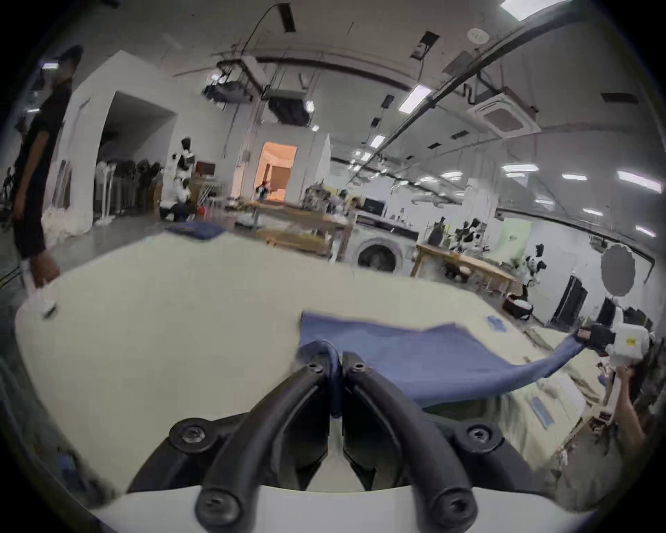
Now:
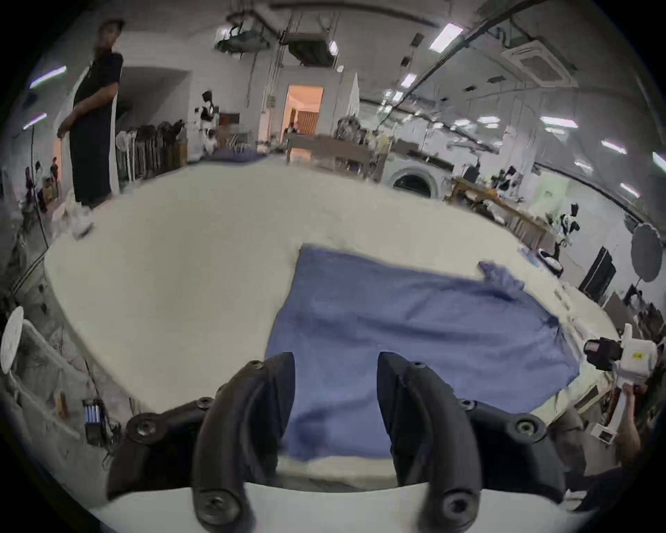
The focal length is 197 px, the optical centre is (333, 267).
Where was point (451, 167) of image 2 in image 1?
[415, 234]
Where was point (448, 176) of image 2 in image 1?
[413, 243]
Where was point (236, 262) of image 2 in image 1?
[196, 400]
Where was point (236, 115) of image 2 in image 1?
[212, 165]
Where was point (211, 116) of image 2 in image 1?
[187, 165]
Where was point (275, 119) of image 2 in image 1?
[248, 175]
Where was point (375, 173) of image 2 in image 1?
[342, 239]
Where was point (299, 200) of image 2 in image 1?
[259, 305]
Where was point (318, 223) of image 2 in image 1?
[277, 342]
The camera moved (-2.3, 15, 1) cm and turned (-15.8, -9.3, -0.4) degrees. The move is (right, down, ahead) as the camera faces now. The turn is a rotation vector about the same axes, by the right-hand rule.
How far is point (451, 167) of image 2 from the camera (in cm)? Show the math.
In image 1: (415, 234)
Lens distortion: too large to triangulate
Depth ≈ 134.1 cm
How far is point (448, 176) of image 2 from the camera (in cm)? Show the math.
In image 1: (413, 243)
Lens distortion: too large to triangulate
Depth ≈ 138.1 cm
